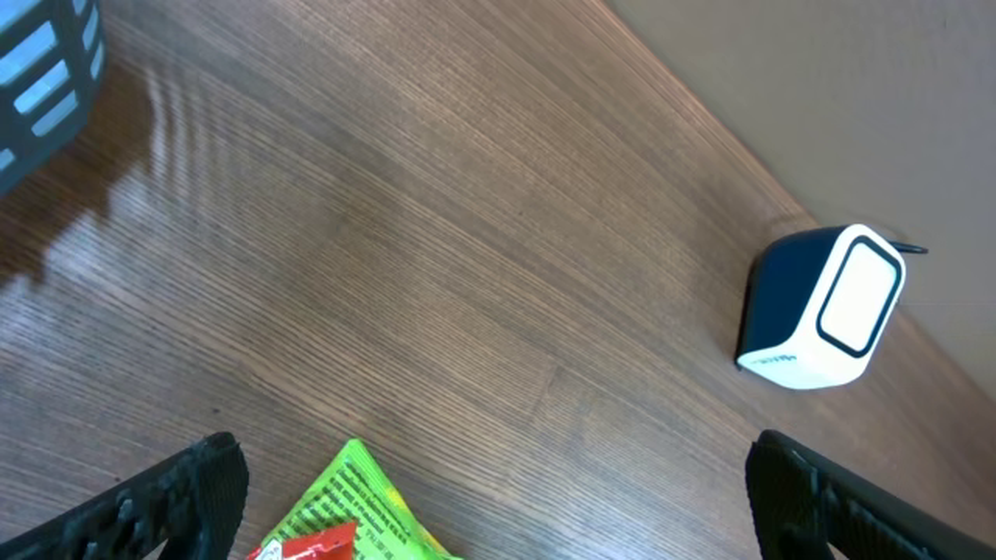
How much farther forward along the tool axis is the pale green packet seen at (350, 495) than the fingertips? 94 mm
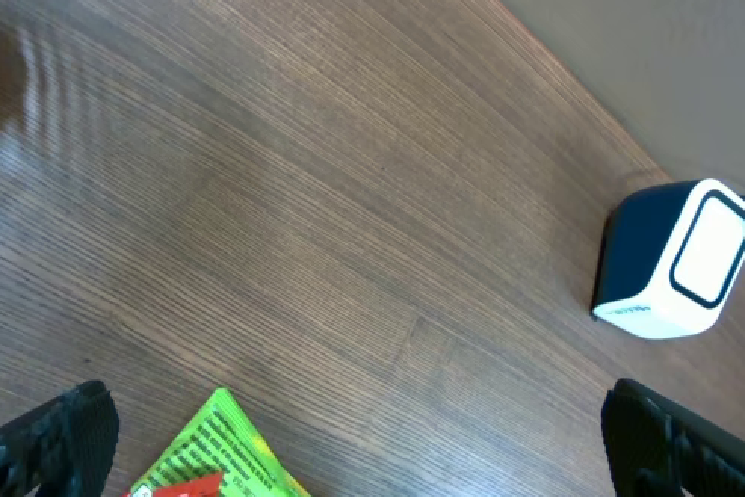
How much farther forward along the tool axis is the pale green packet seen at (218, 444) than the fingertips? 93 mm
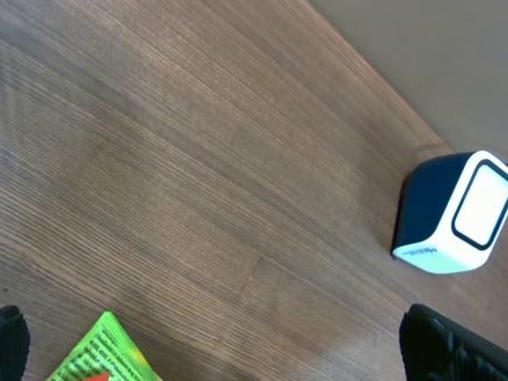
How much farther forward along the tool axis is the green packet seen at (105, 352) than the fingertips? 95 mm
